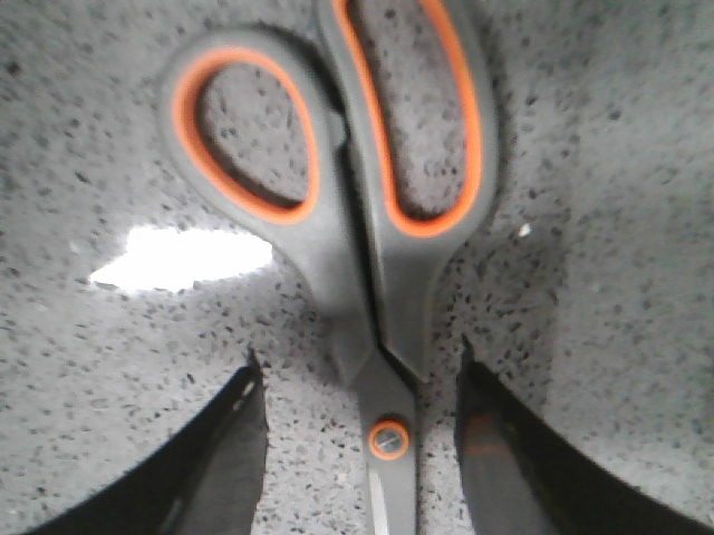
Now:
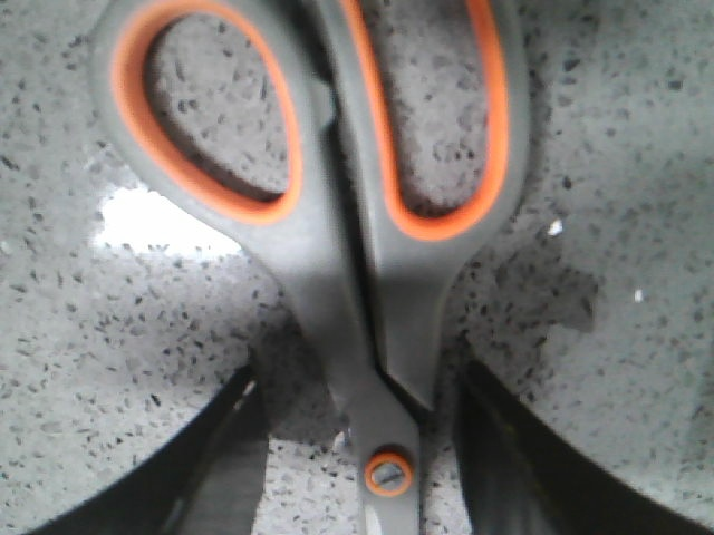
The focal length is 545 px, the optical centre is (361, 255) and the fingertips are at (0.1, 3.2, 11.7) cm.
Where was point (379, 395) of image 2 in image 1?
[381, 369]
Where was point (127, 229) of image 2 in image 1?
[175, 231]
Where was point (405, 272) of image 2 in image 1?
[402, 264]
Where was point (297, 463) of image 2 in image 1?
[310, 435]
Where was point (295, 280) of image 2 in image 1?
[311, 271]
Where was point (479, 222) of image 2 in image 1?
[460, 222]
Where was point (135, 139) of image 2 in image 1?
[188, 157]
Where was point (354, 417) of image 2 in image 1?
[359, 391]
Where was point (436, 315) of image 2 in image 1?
[428, 301]
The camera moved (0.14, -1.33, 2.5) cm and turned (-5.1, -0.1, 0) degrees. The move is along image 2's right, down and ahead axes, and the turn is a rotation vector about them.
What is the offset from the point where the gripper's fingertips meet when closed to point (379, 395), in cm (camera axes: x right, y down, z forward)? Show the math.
Match in image 1: (381, 369)
Lens distortion: small
Without the rotation = (381, 369) rotated by (5.1, 0.1, 0) degrees = (382, 319)
Parallax in y = 319 − 395 = -76 px
Pixels from centre = 319 − 255 = 64 px
Depth = (focal length × move down − pixels from centre × move ahead) ÷ parallax = (545 × (-1.33) − 64 × 2.5) ÷ (-76) = (-724.85 − 160) ÷ (-76) = -884.85 ÷ (-76) = 11.6 cm
Right of the camera = (x − centre x) × depth ÷ focal length = (379 − 361) × 11.6 ÷ 545 = 0.4 cm
Down from the camera = (y − centre y) × depth ÷ focal length = (395 − 255) × 11.6 ÷ 545 = 3.0 cm
From the fingertips = (right, down, depth) − fingertips = (0.4, 3.0, 11.6) − (0.1, 3.2, 11.7) = (0.3, -0.2, -0.1) cm
Between the fingers? yes
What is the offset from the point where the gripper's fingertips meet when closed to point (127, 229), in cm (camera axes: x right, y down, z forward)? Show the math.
Match in image 1: (175, 231)
Lens distortion: small
Without the rotation = (175, 231) rotated by (5.1, 0.1, 0) degrees = (175, 182)
Parallax in x = 175 − 127 = 48 px
Pixels from centre = 175 − 361 = -186 px
Depth = (focal length × move right − pixels from centre × move ahead) ÷ parallax = (545 × 0.14 − (-186) × 2.5) ÷ 48 = (76.3 − (-465)) ÷ 48 = 541.3 ÷ 48 = 11.3 cm
Right of the camera = (x − centre x) × depth ÷ focal length = (127 − 361) × 11.3 ÷ 545 = -4.9 cm
Down from the camera = (y − centre y) × depth ÷ focal length = (229 − 255) × 11.3 ÷ 545 = -0.5 cm
From the fingertips = (right, down, depth) − fingertips = (-4.9, -0.5, 11.3) − (0.1, 3.2, 11.7) = (-5.0, -3.7, -0.4) cm
Between the fingers? no
